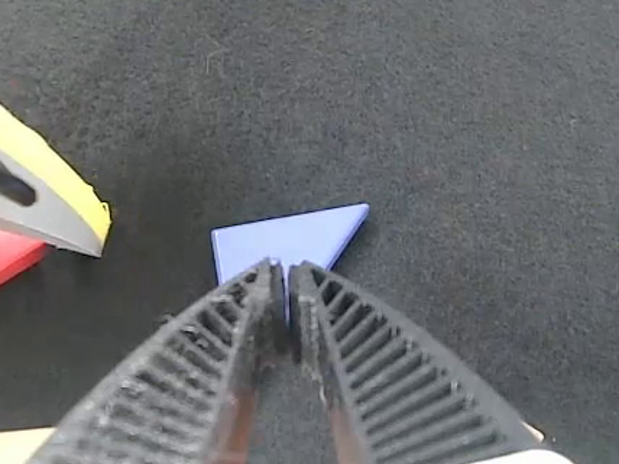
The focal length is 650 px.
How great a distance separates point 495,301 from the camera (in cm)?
19.5

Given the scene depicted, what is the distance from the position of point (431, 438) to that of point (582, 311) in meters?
0.124

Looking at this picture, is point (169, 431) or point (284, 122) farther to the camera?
point (284, 122)

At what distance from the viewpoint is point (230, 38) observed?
228 millimetres

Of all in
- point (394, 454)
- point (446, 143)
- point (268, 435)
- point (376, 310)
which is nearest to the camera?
point (394, 454)

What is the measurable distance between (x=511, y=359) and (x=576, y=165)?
0.230ft

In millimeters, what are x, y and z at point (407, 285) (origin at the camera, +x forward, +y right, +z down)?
(196, 29, 16)

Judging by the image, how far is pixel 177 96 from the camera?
21.8 cm

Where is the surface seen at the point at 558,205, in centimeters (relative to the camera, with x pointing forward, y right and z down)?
(20.7, 8.0, -0.8)

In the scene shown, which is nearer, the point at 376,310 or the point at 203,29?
the point at 376,310

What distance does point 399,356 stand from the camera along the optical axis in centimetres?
10.5

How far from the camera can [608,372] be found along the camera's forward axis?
188 mm

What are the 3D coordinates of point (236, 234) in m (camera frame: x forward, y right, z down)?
(0.195, -0.021, 0.001)

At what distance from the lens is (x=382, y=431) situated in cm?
9.1

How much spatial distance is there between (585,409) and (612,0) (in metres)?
0.153

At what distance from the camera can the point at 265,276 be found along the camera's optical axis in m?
0.131

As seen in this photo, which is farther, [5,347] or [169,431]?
[5,347]

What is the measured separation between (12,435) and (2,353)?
2.3 centimetres

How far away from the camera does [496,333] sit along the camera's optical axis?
0.191 meters

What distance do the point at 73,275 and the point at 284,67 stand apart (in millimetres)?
96

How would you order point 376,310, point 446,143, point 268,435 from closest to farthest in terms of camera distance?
point 376,310 < point 268,435 < point 446,143

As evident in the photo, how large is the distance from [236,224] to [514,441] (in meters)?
0.129

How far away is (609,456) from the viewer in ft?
0.589
